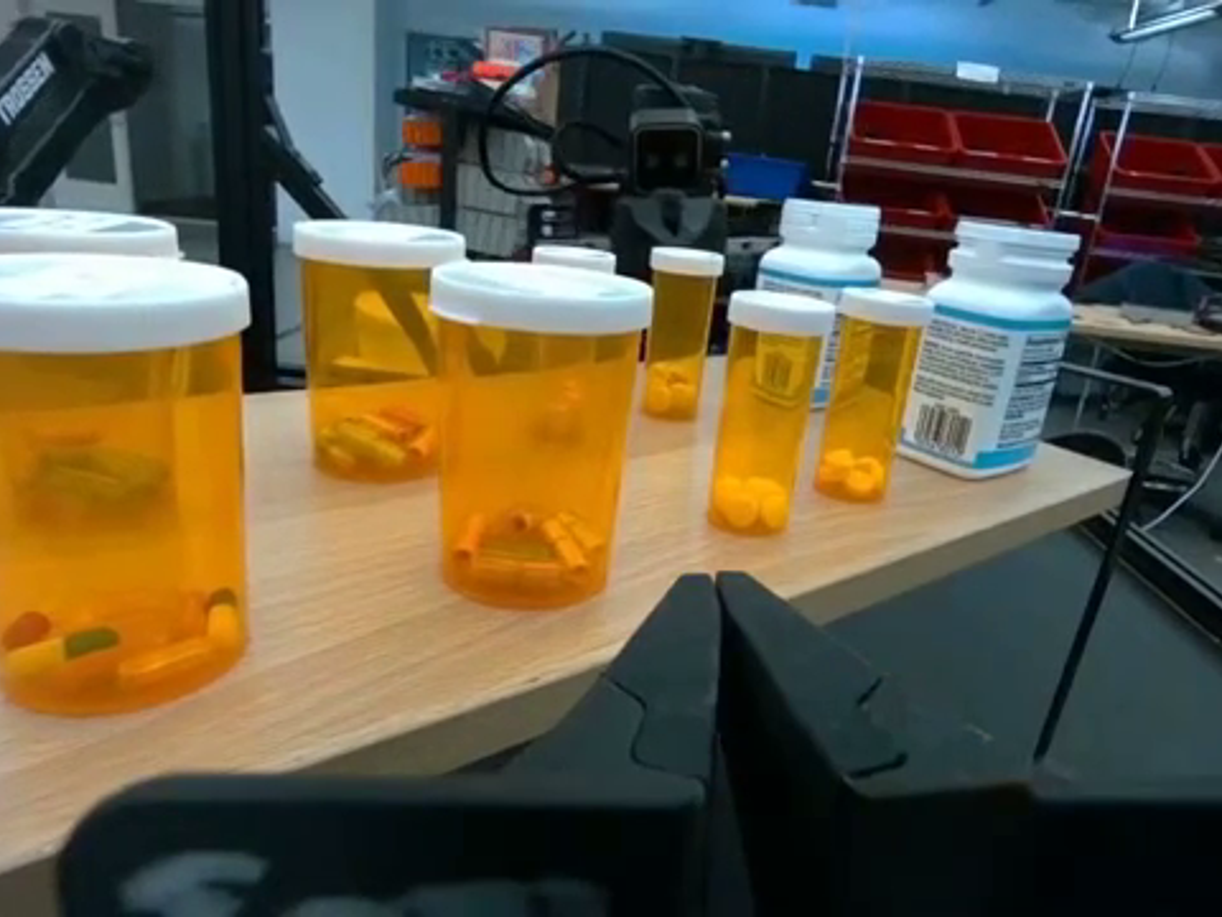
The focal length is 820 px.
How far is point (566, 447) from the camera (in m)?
0.162
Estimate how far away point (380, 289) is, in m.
0.210
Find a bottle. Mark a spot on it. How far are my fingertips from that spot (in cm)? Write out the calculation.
Where the fingertips would meet: at (710, 601), depth ≈ 10.9 cm
Bottle: at (1001, 309), depth ≈ 26.4 cm
Ahead = object depth - fingertip depth = 26.4 - 10.9 = 15.5 cm
Right of the fingertips ≈ 10.9 cm
Down from the fingertips ≈ -6.7 cm
Straight-line distance = sqrt(ahead^2 + right^2 + down^2) = sqrt(15.5^2 + 10.9^2 + (-6.7)^2) = 20.1 cm
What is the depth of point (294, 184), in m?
0.691
